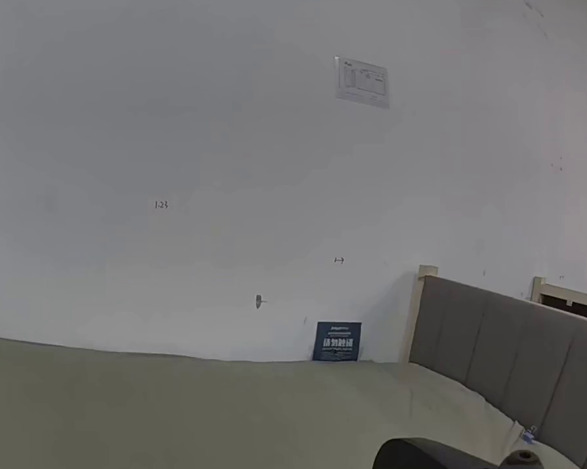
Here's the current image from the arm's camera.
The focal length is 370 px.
* **pixel (286, 355) distance from viewpoint:** 49 in
* **distance from camera to pixel (2, 380):** 25 in
* **range to pixel (421, 56):** 55 in
* **pixel (66, 349) z-depth:** 36 in
